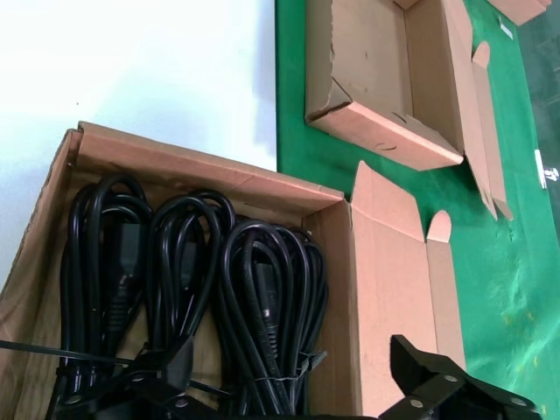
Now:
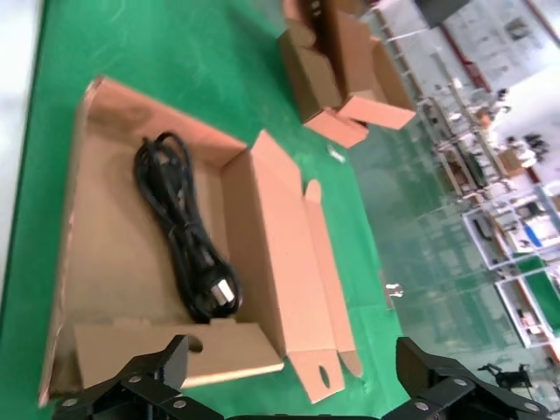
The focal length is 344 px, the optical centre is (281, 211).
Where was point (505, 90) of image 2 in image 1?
out of view
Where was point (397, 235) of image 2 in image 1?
hidden
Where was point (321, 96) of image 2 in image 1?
out of view
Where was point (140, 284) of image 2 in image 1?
[352, 79]
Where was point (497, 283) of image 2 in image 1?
out of view
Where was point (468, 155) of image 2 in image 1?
out of view
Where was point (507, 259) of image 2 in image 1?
out of view
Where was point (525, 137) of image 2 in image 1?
out of view
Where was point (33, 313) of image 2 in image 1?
[293, 72]
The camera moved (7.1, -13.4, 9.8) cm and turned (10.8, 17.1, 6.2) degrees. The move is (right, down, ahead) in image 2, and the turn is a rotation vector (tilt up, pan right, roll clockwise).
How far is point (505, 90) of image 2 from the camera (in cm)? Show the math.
Same point in image 1: out of view, so can't triangulate
Depth ≈ 474.4 cm
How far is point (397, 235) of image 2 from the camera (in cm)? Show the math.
Same point in image 1: hidden, so can't triangulate
Depth ≈ 260.2 cm
